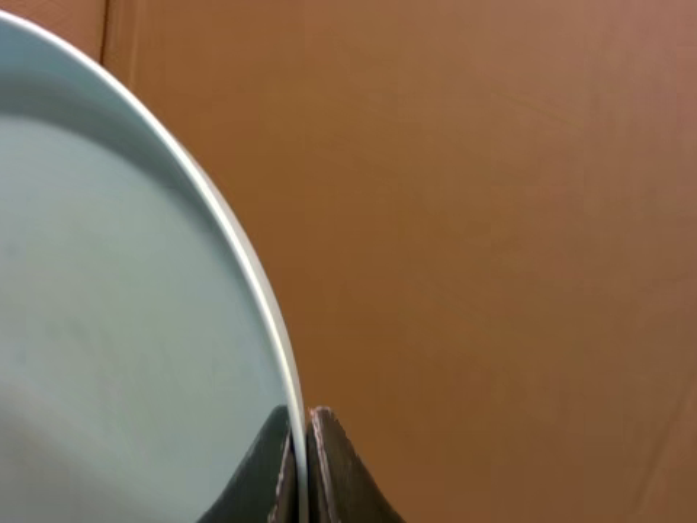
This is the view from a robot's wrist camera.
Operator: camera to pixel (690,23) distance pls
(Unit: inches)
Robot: That's 13.0 in.
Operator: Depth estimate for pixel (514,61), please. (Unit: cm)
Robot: Somewhere near 37.8 cm.
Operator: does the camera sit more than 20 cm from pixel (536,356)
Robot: yes
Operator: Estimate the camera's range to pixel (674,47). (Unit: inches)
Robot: I'd estimate 13.2 in.
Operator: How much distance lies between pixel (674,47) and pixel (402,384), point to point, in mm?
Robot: About 326 mm, straight-line.
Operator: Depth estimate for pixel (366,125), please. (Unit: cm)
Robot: 43.5 cm from the camera.
